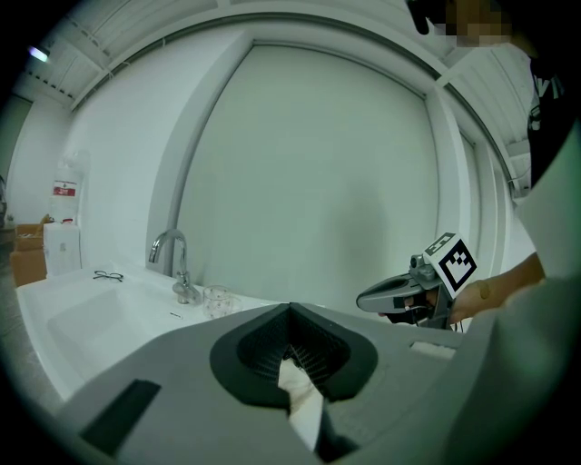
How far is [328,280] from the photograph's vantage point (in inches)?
23.77

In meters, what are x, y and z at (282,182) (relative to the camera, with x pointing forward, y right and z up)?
(0.586, -0.035, 0.228)

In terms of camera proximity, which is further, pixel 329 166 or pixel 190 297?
pixel 329 166

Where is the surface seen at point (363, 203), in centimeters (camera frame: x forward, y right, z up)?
(60.2, 34.9, 14.1)

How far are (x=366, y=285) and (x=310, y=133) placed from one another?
803 mm

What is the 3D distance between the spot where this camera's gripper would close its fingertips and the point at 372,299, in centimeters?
14.6

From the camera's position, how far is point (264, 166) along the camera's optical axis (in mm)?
581

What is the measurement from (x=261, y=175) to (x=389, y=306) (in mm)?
623

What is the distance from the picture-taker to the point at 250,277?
59.1 cm

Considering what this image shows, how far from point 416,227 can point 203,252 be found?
1.132 metres

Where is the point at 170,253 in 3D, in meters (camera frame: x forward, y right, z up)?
(0.559, -0.608, -0.104)

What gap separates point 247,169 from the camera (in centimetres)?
57.9

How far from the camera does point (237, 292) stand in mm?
591

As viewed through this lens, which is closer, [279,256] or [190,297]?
[190,297]

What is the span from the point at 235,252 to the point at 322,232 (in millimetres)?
400

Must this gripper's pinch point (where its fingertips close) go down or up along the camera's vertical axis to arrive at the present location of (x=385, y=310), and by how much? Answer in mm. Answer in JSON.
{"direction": "down", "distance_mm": 64}

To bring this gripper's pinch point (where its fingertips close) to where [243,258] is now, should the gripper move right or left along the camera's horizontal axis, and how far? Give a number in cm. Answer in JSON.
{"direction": "left", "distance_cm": 21.7}

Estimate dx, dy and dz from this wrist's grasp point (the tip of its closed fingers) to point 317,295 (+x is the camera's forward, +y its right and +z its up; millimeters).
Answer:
(493, 117, -239)

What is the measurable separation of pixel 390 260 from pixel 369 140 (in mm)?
651

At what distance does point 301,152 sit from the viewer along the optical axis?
58.5 centimetres

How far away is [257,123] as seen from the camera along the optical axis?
0.574 m

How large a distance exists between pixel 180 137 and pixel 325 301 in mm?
1039

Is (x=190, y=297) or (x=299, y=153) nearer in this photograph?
(x=190, y=297)

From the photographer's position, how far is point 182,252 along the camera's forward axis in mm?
360

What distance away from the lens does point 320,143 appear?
0.586 metres
